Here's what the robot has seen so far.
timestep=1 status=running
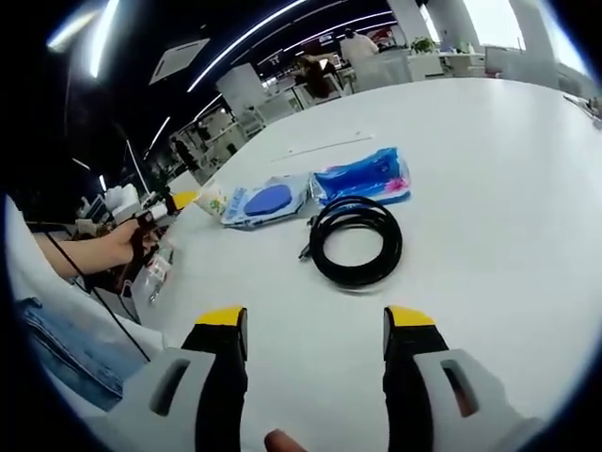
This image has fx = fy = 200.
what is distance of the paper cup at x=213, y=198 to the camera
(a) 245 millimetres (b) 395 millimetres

b

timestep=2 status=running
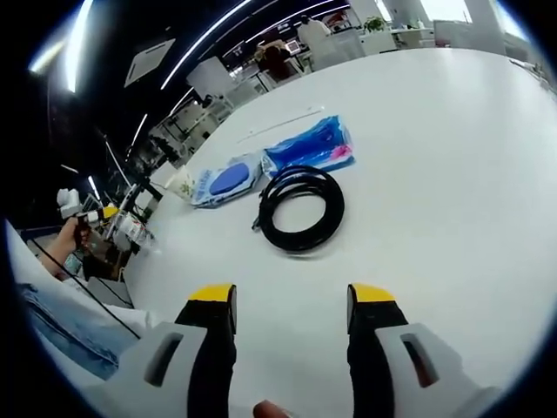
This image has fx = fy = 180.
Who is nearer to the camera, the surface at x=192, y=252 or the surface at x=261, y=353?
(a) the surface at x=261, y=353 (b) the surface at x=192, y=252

a

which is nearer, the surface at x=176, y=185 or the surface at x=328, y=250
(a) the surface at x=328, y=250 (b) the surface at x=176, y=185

a

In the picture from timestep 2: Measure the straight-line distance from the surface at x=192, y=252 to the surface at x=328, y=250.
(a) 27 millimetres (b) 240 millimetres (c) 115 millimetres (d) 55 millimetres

b

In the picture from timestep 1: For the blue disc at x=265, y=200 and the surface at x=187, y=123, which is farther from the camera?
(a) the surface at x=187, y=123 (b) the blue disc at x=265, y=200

a

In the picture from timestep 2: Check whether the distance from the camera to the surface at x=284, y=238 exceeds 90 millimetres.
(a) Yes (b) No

a

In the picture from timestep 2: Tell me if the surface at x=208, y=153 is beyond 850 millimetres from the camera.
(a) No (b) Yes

a

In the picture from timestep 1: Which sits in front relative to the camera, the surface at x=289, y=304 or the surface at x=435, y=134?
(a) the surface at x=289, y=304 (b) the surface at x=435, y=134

a

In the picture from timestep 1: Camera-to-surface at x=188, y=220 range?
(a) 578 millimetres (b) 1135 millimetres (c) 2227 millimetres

a

